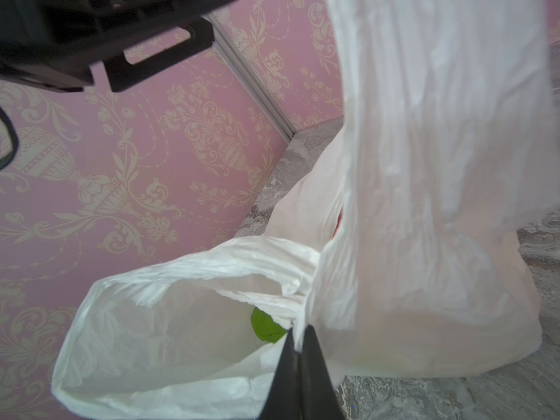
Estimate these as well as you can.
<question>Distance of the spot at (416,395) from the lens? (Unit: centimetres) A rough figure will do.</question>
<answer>The camera is 22 cm from the spot at (416,395).</answer>
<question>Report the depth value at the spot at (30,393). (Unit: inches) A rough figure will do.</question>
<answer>About 19 in from the camera.</answer>
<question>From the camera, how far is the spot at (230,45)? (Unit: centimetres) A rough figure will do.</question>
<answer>Roughly 68 cm from the viewpoint.</answer>
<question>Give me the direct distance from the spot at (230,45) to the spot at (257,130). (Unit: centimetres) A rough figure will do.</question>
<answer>Approximately 23 cm.</answer>
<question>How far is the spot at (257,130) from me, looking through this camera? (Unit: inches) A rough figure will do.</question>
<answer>It's about 31 in away.</answer>
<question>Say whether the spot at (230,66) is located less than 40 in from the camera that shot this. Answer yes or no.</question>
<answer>yes</answer>
